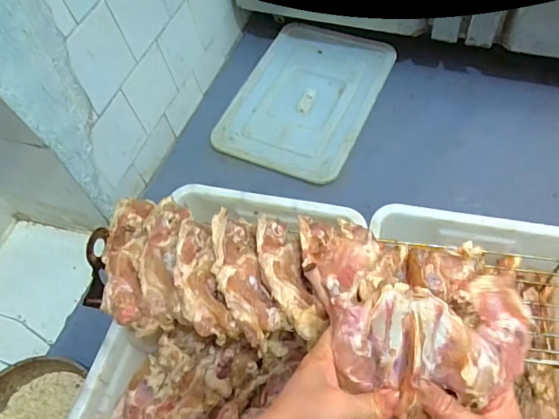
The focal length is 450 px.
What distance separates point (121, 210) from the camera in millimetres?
646

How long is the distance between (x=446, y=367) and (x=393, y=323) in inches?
2.33

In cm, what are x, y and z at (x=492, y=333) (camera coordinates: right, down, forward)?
(19.3, 11.2, 39.1)

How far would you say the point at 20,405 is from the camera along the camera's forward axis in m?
0.83

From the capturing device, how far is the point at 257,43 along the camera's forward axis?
1273mm

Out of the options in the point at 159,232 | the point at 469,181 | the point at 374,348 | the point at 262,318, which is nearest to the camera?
the point at 374,348

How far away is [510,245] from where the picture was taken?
2.208 feet

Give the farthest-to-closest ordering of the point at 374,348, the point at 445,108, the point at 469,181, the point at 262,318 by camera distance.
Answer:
the point at 445,108 > the point at 469,181 > the point at 262,318 > the point at 374,348

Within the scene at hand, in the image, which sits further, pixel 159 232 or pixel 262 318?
pixel 159 232

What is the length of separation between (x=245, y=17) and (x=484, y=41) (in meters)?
0.66

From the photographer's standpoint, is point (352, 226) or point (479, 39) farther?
point (479, 39)

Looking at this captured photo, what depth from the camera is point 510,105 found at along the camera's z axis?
1.06 meters

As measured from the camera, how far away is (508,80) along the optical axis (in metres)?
1.09

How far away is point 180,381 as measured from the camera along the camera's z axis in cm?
65.9

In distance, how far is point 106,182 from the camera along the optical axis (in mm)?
933

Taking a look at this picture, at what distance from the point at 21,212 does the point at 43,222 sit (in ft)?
0.17

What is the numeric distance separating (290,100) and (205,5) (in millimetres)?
301

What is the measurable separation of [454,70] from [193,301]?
94.2 cm

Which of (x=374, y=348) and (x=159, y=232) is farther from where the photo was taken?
(x=159, y=232)

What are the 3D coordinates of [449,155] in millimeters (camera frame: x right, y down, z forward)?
(390, -124, 1000)

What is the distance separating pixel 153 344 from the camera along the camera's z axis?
0.71 metres

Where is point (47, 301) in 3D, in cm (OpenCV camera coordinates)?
(-48.2, 19.1, 96.1)

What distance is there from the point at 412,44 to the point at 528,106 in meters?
0.33
